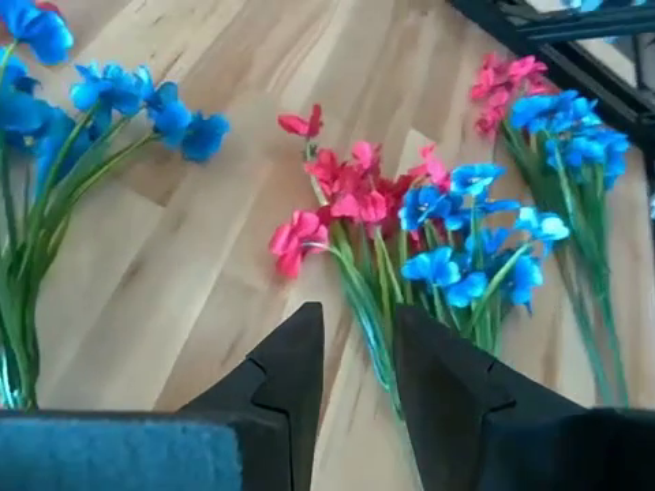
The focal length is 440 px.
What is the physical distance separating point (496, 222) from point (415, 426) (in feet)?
1.06

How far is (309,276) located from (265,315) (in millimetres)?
40

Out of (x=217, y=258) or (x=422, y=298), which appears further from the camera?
(x=422, y=298)

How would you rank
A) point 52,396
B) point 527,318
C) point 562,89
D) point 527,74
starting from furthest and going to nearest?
point 562,89 > point 527,74 > point 527,318 > point 52,396

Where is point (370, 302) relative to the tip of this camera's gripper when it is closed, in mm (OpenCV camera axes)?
(18, 15, 167)

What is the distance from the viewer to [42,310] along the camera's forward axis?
0.688 ft

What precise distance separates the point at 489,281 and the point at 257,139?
182 millimetres

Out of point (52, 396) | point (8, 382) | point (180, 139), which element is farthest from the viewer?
point (180, 139)

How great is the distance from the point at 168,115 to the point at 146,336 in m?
0.12

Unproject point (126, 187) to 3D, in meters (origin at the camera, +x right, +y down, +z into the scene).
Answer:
(-0.115, -0.033, 0.250)

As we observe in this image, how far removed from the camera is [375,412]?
0.874 feet

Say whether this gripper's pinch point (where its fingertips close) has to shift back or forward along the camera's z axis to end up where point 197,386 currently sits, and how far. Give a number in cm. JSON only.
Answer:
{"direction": "forward", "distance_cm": 11.8}

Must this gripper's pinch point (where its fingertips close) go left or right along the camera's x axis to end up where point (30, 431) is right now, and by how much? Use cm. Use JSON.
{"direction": "left", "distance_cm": 3.2}

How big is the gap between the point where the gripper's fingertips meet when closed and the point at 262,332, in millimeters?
155

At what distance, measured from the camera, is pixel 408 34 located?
42.8cm

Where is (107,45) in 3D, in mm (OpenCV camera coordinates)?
(-140, -127, 278)

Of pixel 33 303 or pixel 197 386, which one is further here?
pixel 197 386

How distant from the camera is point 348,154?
1.098 feet

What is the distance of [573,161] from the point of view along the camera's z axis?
417mm

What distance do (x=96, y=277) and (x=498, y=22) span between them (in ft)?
1.59

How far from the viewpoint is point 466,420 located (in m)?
0.07

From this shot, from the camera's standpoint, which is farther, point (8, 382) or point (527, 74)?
point (527, 74)

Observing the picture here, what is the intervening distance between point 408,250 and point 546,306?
0.16 meters

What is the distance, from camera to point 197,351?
0.768ft

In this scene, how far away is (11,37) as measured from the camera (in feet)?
0.82

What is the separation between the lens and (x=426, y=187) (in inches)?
11.57

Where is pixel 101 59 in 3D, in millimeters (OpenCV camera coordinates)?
(-141, -116, 272)
